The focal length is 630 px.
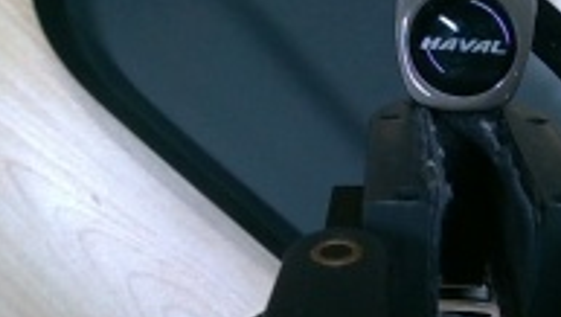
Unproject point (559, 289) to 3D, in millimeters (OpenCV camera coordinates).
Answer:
(34, 16, 74)

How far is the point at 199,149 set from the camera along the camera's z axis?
29.8 cm

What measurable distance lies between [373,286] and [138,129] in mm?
242

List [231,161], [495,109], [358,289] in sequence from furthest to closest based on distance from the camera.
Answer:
[231,161] > [495,109] > [358,289]

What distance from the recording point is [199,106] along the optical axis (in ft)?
0.98

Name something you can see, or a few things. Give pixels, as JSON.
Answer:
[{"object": "keychain", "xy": [460, 39]}]

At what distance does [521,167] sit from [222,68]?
0.741 feet

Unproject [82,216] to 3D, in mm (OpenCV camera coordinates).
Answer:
(-86, 26, 307)

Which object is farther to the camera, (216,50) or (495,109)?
(216,50)

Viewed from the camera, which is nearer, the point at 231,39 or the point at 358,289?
the point at 358,289

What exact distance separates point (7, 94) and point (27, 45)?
24 mm

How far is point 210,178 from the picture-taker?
294 mm

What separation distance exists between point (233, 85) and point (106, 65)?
2.29 inches

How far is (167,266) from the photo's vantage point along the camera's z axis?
0.986 ft

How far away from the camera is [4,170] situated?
31.3 centimetres

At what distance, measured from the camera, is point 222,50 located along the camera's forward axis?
29.8cm

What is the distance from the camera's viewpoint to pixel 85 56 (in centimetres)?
30.6

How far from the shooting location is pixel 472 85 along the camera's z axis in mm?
94
